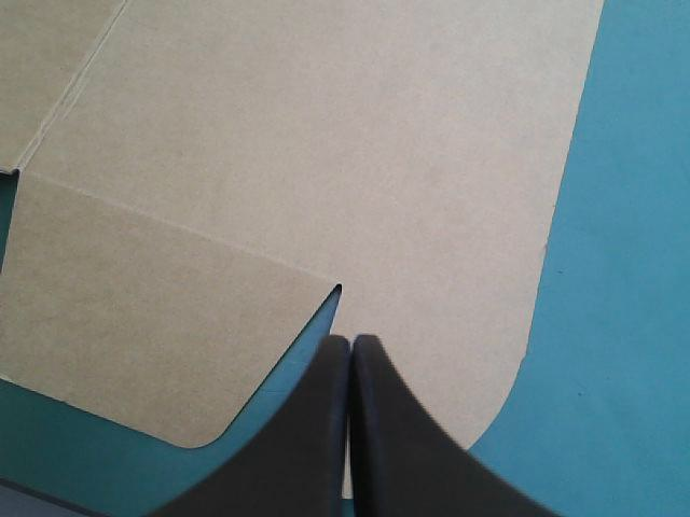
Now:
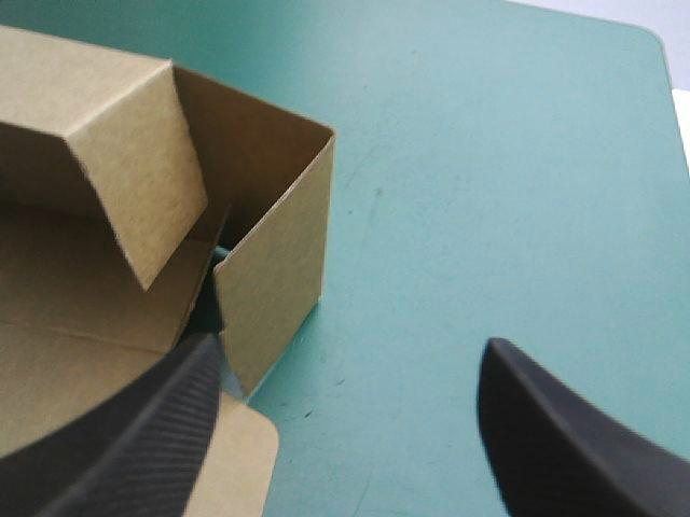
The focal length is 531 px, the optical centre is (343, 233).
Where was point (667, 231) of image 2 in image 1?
out of view
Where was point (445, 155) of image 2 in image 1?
out of view
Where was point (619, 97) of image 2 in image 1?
out of view
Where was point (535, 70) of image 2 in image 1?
out of view
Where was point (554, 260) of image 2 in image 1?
out of view
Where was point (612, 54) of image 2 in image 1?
out of view
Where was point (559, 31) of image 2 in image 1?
out of view
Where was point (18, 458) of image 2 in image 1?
on the gripper
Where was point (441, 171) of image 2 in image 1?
out of view
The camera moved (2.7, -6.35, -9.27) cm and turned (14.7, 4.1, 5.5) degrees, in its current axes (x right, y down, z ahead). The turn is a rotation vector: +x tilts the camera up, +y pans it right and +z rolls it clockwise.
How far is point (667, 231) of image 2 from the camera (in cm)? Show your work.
Match in image 1: out of view, so can't triangulate
Depth ~ 51.4 cm
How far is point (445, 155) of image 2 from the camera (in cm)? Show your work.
Match in image 1: out of view, so can't triangulate
Depth ~ 53.8 cm
